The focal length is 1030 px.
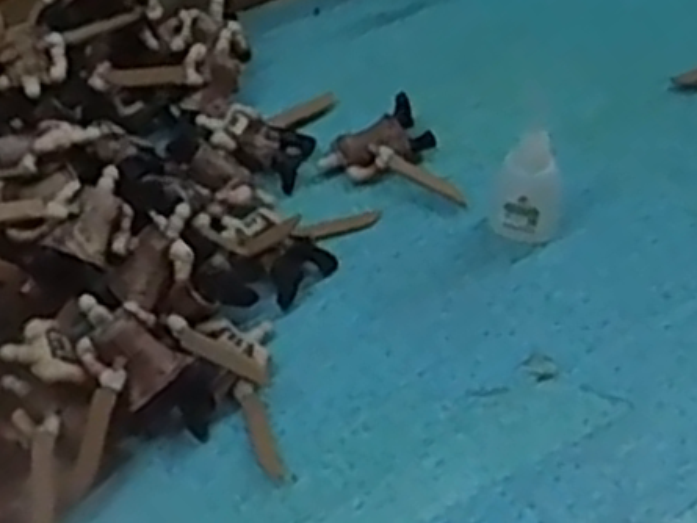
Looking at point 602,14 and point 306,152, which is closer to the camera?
point 306,152

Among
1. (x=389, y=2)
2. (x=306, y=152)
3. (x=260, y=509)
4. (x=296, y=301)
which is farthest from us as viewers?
(x=389, y=2)

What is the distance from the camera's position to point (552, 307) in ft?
1.62

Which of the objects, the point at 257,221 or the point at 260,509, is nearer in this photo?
the point at 260,509

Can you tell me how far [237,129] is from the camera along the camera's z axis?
21.47 inches

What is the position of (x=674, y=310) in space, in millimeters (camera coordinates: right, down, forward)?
(157, 24, 491)

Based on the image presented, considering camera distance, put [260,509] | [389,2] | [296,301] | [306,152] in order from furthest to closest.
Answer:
[389,2] → [306,152] → [296,301] → [260,509]

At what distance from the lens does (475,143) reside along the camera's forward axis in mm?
564

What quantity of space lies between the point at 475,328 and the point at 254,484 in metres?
0.13

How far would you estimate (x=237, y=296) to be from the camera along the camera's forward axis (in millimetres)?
484

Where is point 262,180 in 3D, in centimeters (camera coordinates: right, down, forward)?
(-4.5, -4.2, 53.9)

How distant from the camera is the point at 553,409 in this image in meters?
0.46

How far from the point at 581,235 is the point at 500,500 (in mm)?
153

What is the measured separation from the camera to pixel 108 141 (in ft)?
1.70

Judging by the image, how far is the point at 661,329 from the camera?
1.591 ft

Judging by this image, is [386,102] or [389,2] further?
[389,2]

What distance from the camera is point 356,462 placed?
44.3 cm

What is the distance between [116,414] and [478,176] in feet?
0.74

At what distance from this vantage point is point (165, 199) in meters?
0.50

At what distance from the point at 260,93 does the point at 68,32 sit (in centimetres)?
11.2

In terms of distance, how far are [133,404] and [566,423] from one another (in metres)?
0.19

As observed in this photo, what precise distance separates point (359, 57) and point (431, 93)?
0.06 metres

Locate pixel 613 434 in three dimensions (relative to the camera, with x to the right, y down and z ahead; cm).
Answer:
(11.6, 7.6, 44.9)
